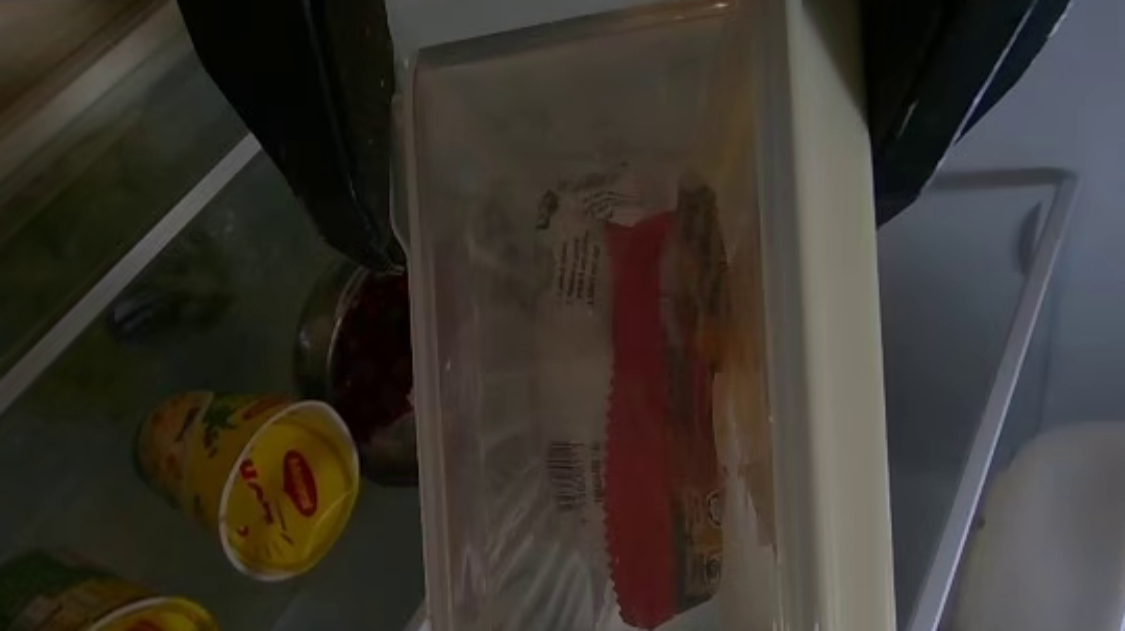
1. Could you tell me the width of the yellow cup located at (261, 469)? Answer in metres.
Approximately 0.085 metres.
2. Depth estimate for the yellow cup located at (261, 469), please. Answer in metres.
Looks like 0.458 metres.
3. Please tell me how long the yellow cup located at (261, 469) is. Answer in metres.
About 0.120 metres, I think.
